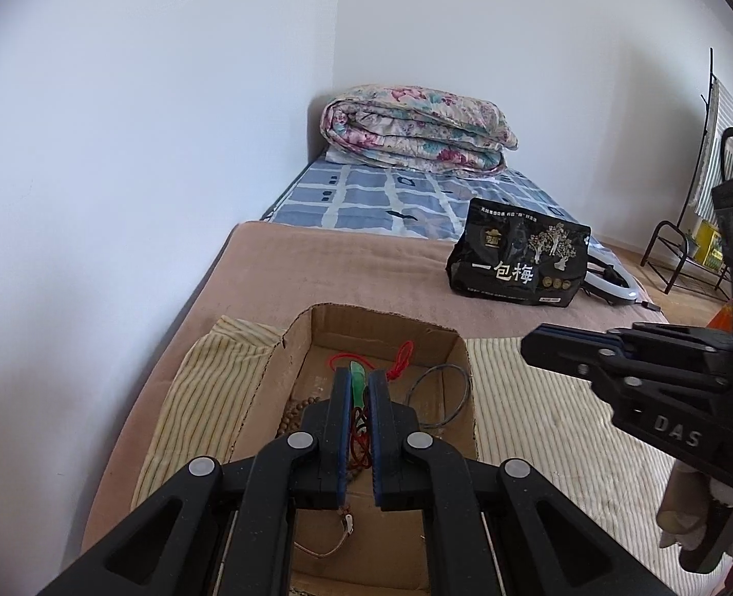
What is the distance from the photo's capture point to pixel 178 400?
27.0 centimetres

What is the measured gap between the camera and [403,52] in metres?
1.19

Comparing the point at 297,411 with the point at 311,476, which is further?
the point at 297,411

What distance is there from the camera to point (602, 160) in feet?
4.58

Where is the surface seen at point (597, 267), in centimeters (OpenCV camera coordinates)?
(57.7, -7.4, 63.1)

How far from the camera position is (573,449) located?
26.8 cm

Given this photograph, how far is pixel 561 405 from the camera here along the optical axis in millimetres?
318

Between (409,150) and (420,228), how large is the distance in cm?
54.6

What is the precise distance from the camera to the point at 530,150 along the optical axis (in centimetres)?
144.6

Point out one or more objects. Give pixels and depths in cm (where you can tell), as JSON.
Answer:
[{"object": "knotted red cord", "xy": [401, 364]}, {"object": "thin wire hoop", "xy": [441, 395]}, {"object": "open brown cardboard box", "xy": [446, 341], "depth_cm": 32.4}]

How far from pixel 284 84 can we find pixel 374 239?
0.50m

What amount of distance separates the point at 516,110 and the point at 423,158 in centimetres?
78.3

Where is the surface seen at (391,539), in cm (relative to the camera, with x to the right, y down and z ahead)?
(2.2, 19.4, 19.8)

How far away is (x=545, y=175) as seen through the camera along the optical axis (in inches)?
59.97

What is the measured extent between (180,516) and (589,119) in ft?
6.89

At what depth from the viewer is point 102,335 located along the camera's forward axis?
0.23 meters

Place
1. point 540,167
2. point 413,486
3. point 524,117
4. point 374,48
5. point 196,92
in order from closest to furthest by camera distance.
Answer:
point 413,486 → point 196,92 → point 374,48 → point 524,117 → point 540,167

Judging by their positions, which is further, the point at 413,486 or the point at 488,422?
the point at 488,422
